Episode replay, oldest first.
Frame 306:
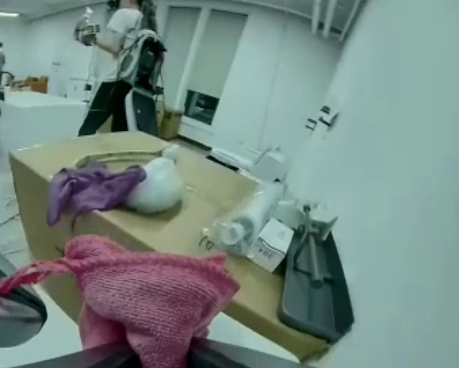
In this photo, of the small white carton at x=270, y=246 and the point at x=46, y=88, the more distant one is the point at x=46, y=88.
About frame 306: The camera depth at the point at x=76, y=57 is 3.61 m.
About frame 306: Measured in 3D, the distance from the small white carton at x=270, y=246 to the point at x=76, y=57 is 5.58 m.
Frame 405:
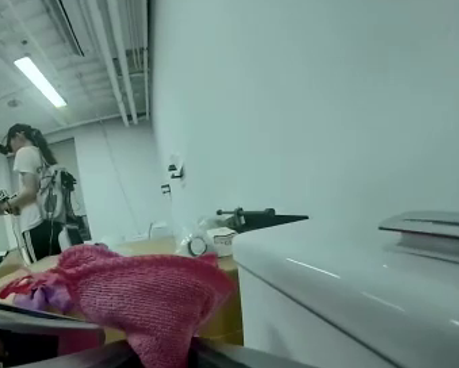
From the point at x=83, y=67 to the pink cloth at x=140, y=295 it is 3.32 m.
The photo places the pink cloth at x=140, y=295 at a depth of 0.07 m.
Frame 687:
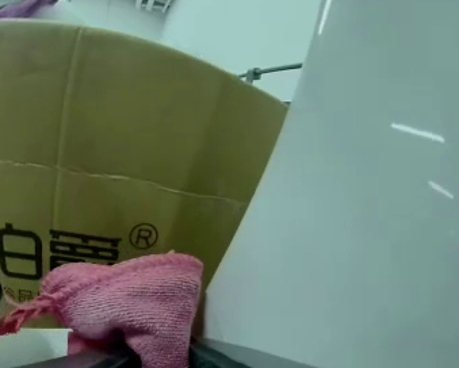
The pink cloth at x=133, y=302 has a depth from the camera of 0.07 m.
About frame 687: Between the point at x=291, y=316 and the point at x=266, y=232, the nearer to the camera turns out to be the point at x=291, y=316.
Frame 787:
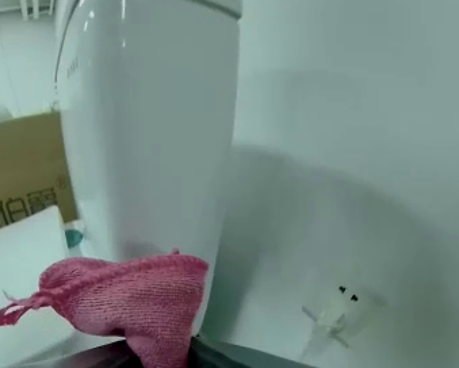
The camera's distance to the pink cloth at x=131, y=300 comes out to 0.07 m.
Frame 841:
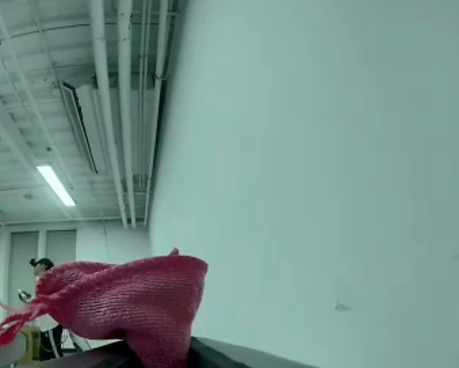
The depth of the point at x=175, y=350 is 0.07 m.
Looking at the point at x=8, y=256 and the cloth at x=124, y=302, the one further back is the point at x=8, y=256.
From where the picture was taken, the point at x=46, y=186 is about 2.36 m away.
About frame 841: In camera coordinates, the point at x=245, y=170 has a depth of 0.54 m.
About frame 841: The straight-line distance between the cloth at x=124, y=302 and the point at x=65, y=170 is 3.12 m.
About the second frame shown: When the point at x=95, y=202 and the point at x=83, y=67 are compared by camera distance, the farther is the point at x=95, y=202.
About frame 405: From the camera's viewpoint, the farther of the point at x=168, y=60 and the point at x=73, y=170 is the point at x=73, y=170.
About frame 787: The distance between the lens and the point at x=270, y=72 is 0.26 m.
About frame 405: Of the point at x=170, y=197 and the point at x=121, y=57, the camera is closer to the point at x=121, y=57.
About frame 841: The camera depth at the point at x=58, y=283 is 0.07 m.
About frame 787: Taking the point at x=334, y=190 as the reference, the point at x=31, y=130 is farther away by 0.14 m.
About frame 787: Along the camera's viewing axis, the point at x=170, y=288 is 0.08 m out.
